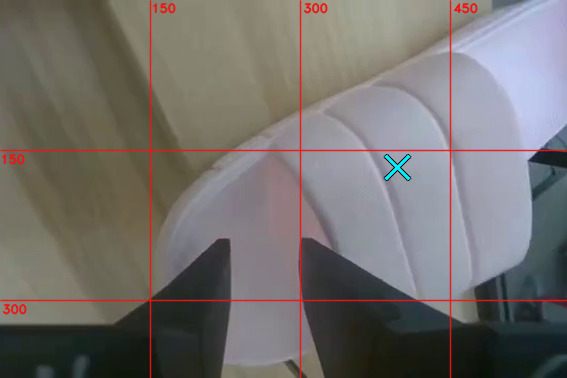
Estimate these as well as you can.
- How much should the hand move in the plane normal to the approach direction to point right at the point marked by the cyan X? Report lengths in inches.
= 1.5 to the right / 1.0 up
